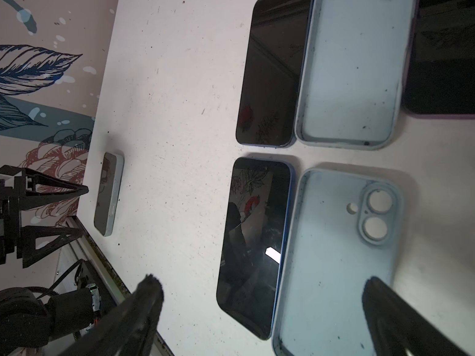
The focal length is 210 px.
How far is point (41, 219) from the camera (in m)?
0.535
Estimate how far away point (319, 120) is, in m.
0.173
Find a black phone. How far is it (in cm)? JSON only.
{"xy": [279, 22], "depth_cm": 19.9}
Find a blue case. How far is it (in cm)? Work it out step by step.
Pixel: (335, 257)
Edge pixels: (284, 259), (392, 279)
Size in the image = √((392 − 284)² + (279 − 259)²) = 110 px
True size ≈ 7.9 cm
Depth = focal length × true size ÷ size in the image = 210 × 7.9 ÷ 110 = 15.1 cm
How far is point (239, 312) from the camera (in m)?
0.195
